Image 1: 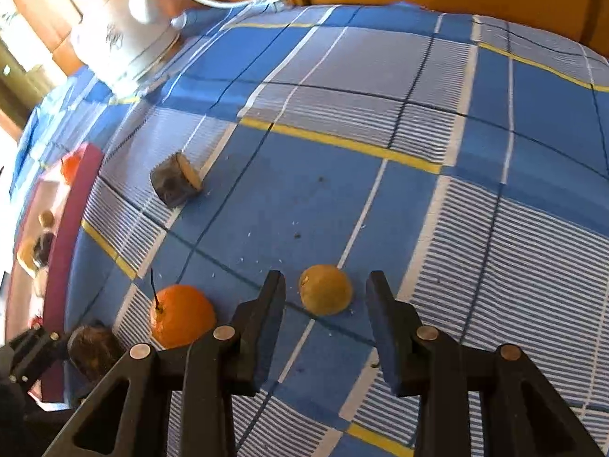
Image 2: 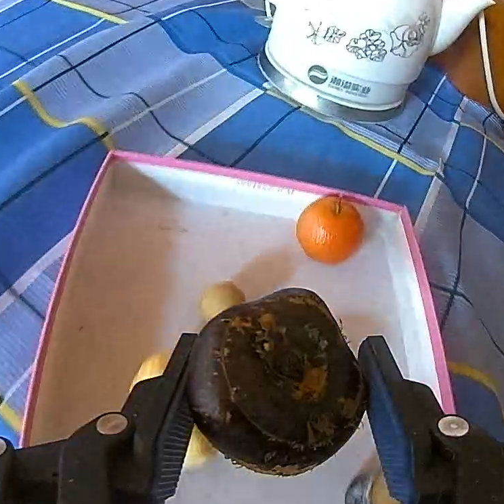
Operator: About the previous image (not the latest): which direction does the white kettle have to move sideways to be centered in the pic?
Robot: right
